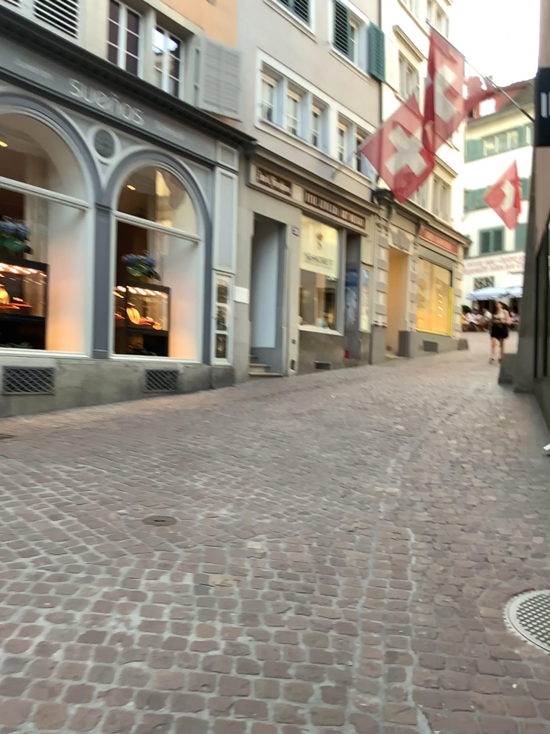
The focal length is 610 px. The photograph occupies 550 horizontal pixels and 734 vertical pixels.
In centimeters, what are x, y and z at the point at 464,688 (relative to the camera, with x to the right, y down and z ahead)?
(64, 111, 206)

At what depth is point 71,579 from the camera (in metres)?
2.62

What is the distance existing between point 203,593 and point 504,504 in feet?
7.36

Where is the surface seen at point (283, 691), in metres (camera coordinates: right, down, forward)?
(0.03, 1.09, 2.00)

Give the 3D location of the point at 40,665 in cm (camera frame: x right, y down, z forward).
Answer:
(-77, 101, 202)

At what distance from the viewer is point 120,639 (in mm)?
2201

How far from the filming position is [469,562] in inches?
121

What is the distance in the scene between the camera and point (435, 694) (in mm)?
2029

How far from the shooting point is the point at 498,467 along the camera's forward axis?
15.8 feet

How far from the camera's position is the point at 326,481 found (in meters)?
4.45

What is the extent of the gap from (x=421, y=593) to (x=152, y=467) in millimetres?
2356

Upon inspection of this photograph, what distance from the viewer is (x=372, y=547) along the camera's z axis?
325 cm

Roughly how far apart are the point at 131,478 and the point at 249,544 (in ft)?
4.31

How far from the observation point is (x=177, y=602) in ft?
8.20

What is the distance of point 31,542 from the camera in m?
2.97

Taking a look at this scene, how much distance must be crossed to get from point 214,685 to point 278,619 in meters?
0.49
